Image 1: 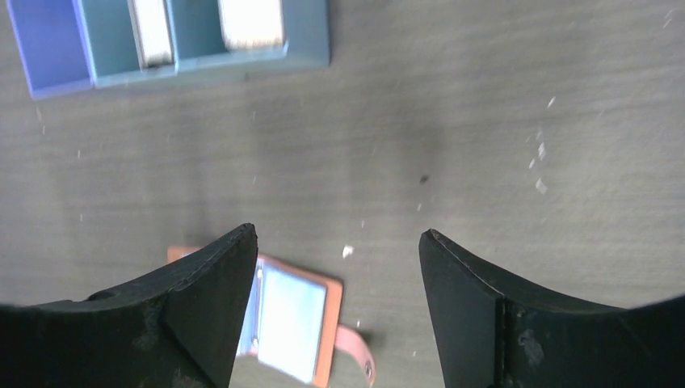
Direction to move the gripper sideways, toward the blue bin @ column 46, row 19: left.
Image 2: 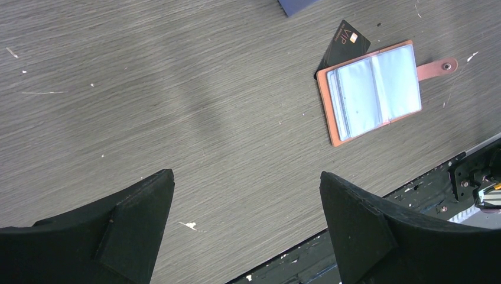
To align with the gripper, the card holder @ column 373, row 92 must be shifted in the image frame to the left.
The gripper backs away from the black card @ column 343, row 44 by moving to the left.
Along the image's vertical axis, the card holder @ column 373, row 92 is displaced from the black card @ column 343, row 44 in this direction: down.
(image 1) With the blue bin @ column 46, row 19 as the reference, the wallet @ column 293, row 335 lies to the right in the picture.
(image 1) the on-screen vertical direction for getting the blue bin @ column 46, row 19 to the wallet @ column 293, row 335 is down
